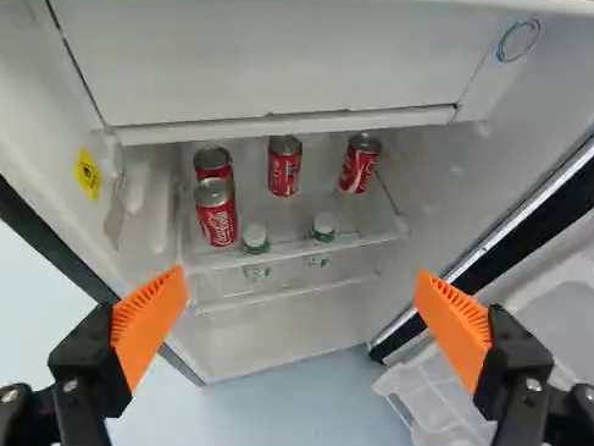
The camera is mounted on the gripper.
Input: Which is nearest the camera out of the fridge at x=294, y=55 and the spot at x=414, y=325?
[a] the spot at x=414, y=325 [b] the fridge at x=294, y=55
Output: b
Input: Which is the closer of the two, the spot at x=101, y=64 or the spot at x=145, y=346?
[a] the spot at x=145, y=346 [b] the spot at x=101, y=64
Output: a
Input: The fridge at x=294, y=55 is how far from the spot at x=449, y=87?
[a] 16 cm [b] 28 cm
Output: a
